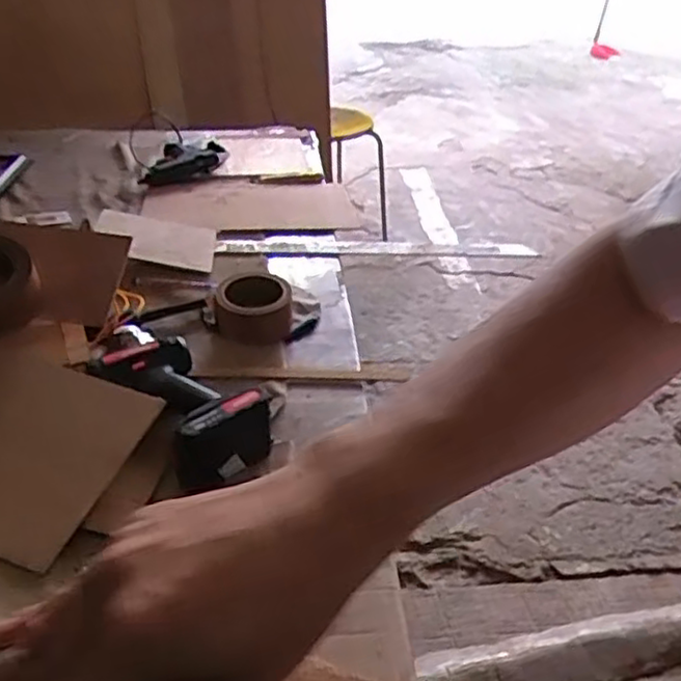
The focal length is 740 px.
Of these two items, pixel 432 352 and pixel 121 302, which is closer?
pixel 121 302

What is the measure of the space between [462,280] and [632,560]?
1.270m

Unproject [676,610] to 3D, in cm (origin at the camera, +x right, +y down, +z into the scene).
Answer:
(69.6, 56.1, 154.1)

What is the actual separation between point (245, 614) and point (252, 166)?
1322 mm

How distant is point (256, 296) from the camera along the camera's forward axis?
932 millimetres

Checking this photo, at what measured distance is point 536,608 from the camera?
1.555 m

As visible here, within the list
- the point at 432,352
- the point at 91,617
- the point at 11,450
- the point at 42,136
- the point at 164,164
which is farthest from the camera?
the point at 432,352

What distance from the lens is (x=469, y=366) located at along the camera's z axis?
32.1 cm

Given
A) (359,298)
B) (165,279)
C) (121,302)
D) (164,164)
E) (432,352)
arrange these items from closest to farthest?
(121,302), (165,279), (164,164), (432,352), (359,298)

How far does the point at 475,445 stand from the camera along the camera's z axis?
303 millimetres

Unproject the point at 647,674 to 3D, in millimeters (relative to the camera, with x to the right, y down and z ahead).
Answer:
(579, 630, 1400)

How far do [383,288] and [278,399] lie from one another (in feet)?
6.114

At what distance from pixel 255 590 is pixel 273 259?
0.868m

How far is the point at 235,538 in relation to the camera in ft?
0.821

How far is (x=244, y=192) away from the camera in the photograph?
1.357 metres

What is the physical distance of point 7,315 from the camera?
83.6cm

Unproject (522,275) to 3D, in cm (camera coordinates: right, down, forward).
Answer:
(66.8, -23.8, 272.7)

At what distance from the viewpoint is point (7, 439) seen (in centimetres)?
75.8

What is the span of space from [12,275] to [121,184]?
567 mm

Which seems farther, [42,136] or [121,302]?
[42,136]

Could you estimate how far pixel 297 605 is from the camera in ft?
0.816

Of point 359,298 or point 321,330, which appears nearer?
point 321,330

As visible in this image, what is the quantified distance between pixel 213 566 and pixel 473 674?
4.235 ft
